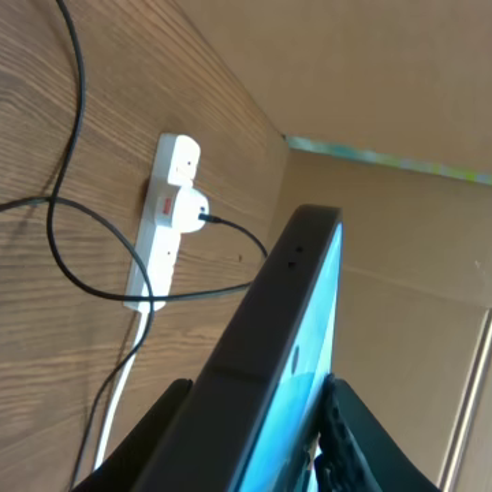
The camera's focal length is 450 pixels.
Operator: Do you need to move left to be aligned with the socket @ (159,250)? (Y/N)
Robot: Y
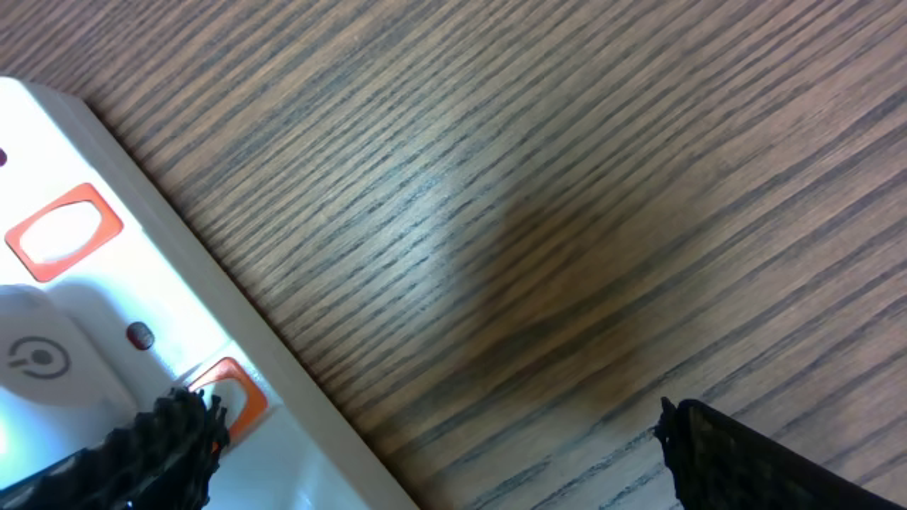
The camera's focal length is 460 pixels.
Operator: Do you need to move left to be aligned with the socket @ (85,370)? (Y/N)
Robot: Y
